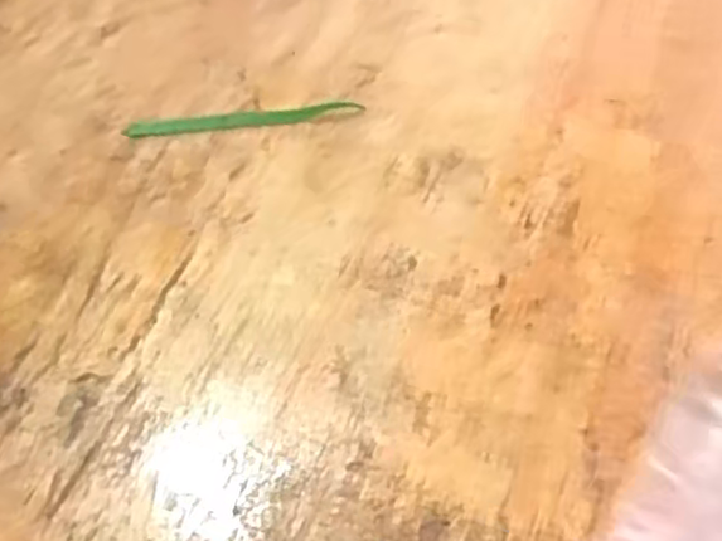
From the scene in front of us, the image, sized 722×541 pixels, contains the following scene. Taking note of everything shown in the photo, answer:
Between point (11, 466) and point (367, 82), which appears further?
point (367, 82)

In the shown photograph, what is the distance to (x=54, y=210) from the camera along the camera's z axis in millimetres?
371

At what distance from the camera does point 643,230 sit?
1.094 feet

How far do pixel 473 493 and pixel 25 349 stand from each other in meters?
0.18

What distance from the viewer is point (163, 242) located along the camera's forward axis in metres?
0.36

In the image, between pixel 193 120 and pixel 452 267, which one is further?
pixel 193 120

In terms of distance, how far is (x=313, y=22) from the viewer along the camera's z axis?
410mm

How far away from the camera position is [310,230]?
0.35 metres

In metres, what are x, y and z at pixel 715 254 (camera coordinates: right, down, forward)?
(0.129, -0.006, 0.326)

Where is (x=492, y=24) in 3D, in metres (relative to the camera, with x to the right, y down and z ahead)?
(0.058, -0.109, 0.395)

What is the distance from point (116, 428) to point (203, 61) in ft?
0.58

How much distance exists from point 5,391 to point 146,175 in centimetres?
10.4

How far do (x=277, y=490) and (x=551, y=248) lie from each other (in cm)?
13.3

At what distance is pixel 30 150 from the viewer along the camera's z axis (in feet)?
1.25

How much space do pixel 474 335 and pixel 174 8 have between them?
224 millimetres

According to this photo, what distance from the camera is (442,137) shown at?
1.202 ft

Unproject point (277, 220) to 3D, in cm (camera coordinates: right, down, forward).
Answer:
(-3.3, -2.0, 35.6)

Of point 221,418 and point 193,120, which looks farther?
point 193,120

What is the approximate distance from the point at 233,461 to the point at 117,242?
0.11 m

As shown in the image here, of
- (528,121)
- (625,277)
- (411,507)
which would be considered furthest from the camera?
(528,121)

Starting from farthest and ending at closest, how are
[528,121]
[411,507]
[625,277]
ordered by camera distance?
[528,121]
[625,277]
[411,507]

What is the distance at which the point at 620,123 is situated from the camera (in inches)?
14.12

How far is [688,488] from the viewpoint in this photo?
18.6cm
